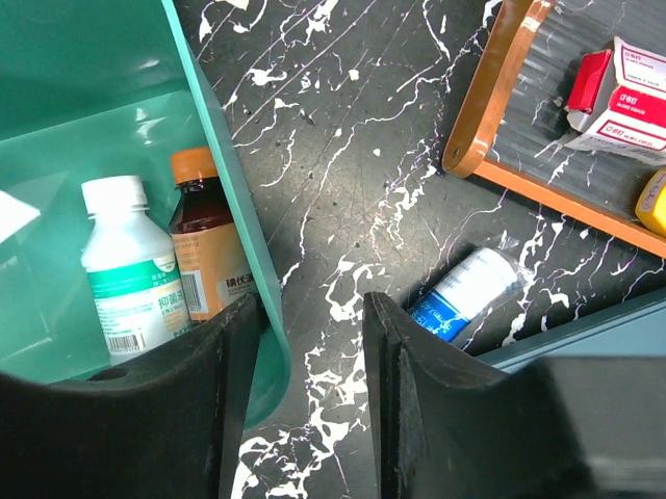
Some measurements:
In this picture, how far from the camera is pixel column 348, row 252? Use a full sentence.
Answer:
From where the picture was taken, pixel column 348, row 252 is about 26.0 cm away.
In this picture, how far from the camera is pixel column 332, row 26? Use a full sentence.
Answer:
From where the picture was taken, pixel column 332, row 26 is about 24.3 cm away.
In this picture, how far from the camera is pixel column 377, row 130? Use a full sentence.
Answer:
From where the picture was taken, pixel column 377, row 130 is about 25.3 cm away.
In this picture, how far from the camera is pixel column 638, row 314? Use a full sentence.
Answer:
From where the picture was taken, pixel column 638, row 314 is about 25.7 cm away.
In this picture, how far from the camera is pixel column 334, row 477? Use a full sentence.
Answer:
From where the picture was taken, pixel column 334, row 477 is about 27.6 cm away.
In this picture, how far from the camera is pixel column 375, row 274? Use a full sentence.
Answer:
From where the picture was taken, pixel column 375, row 274 is about 26.4 cm away.
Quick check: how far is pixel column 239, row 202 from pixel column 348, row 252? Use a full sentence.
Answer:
Taking depth into account, pixel column 239, row 202 and pixel column 348, row 252 are 12.9 cm apart.
